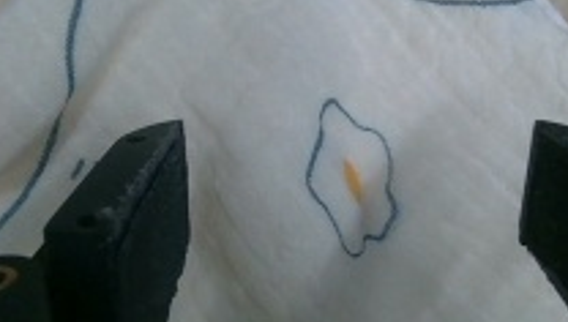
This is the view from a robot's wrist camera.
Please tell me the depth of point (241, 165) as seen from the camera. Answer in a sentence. Point (241, 165) is at a depth of 13 centimetres.
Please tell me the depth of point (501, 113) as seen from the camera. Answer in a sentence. Point (501, 113) is at a depth of 13 centimetres.
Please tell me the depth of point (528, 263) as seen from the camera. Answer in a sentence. Point (528, 263) is at a depth of 13 centimetres.
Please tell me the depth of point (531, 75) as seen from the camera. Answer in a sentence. Point (531, 75) is at a depth of 13 centimetres.
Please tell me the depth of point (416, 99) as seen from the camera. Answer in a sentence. Point (416, 99) is at a depth of 13 centimetres.
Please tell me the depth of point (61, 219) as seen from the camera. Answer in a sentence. Point (61, 219) is at a depth of 7 centimetres.
